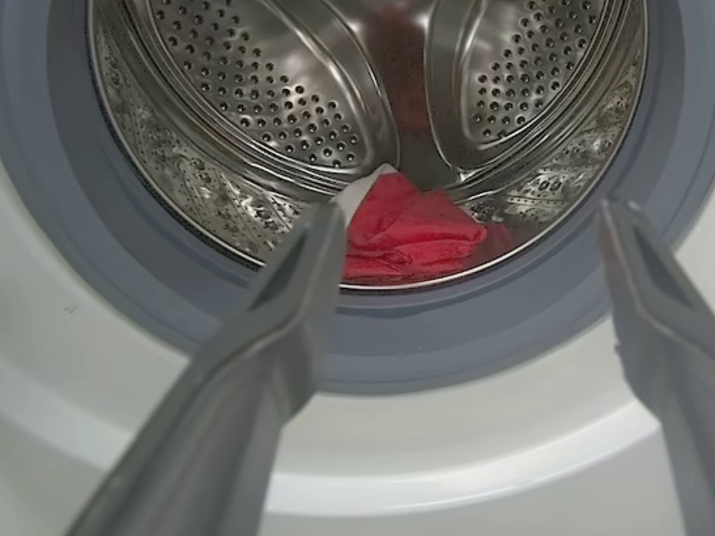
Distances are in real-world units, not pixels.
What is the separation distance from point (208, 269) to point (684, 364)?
362 mm

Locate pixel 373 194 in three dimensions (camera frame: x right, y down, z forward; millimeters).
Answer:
(12, -57, 499)

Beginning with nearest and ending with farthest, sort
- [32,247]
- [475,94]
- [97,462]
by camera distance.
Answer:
1. [32,247]
2. [97,462]
3. [475,94]

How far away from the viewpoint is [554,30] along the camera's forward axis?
61.4 cm

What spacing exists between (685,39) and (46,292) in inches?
13.08

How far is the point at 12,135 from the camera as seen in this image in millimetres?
305

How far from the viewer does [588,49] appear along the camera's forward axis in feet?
2.031

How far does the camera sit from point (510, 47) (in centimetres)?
62.7

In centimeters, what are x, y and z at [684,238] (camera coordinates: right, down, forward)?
(17.2, -1.4, 31.9)

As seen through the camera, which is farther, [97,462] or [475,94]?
[475,94]

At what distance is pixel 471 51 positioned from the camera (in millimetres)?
632

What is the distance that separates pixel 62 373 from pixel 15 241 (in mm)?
84

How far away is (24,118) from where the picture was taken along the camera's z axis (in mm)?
300

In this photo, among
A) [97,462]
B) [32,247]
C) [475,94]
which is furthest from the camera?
[475,94]

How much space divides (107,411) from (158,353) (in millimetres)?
53

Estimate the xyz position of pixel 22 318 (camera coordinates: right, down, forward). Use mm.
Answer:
(-167, 24, 368)

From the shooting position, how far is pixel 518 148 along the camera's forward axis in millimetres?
685

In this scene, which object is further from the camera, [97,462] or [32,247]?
[97,462]

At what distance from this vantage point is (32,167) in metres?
0.314

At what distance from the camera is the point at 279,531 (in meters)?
0.431

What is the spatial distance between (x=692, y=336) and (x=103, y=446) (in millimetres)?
388

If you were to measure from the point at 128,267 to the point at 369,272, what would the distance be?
0.176 metres
